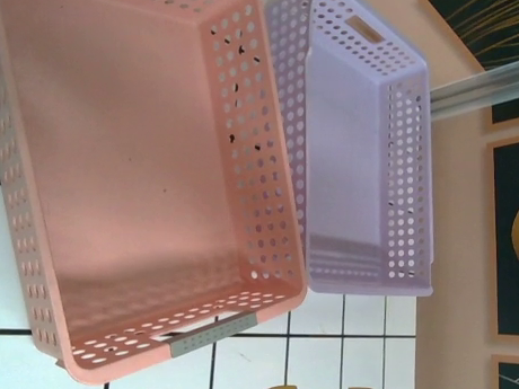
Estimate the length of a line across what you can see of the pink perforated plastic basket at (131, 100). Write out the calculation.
Physical size ≈ 21.3 cm
Opposite edges: (2, 184), (279, 127)
Size in pixels = √((279 - 2)² + (184 - 127)²) = 283 px
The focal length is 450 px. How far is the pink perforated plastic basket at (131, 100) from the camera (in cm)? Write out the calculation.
Distance = focal length × physical size / size in pixels = 450 × 21.3 / 283 = 33.9 cm
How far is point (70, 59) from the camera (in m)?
0.339
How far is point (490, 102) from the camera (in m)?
0.756
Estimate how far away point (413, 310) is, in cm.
71.9
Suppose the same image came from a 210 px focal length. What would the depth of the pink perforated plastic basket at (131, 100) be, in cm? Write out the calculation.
Distance = focal length × physical size / size in pixels = 210 × 21.3 / 283 = 15.8 cm
